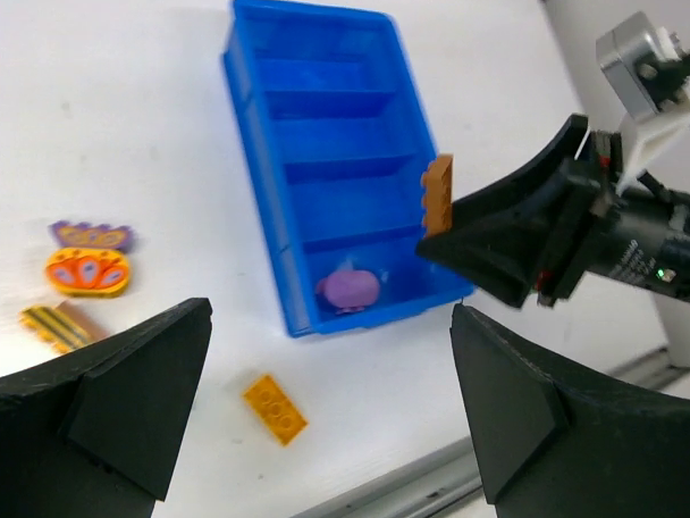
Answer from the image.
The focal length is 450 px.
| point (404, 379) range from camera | 505 mm |
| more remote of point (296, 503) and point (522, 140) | point (522, 140) |
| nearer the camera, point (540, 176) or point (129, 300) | point (540, 176) |
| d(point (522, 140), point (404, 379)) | 438 mm |
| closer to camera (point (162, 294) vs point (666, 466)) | point (666, 466) |
